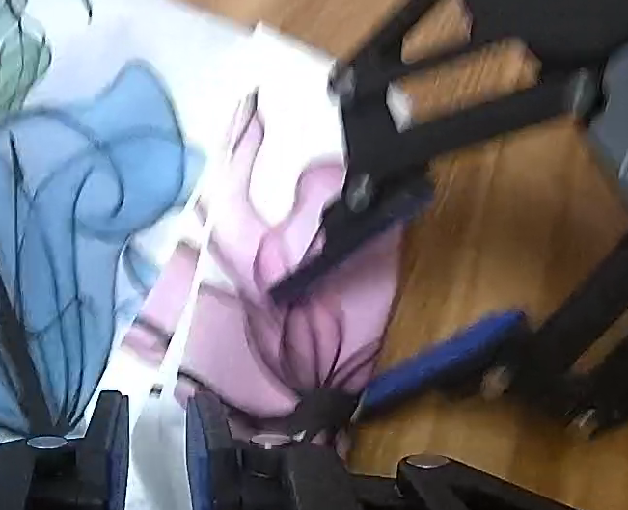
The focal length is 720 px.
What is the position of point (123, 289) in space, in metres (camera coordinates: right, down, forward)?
(-0.050, 0.009, 0.186)

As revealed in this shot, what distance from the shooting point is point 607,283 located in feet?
0.503

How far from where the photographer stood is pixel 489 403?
204mm

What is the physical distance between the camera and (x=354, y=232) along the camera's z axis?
0.184m

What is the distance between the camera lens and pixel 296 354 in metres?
0.192

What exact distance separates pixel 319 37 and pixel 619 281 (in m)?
0.143

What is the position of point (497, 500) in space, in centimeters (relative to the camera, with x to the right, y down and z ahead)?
(2.5, 3.1, 8.8)

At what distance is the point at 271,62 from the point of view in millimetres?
234

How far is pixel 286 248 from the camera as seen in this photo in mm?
204

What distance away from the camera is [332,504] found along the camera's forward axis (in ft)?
0.282

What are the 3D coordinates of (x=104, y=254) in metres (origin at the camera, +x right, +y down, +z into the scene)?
(-0.056, 0.000, 0.189)

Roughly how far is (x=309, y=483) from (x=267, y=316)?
0.104m

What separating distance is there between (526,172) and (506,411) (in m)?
0.087

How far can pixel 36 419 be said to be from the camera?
0.164 meters

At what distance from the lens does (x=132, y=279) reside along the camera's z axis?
7.41 inches

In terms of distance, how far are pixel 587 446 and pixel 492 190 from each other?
3.51 inches
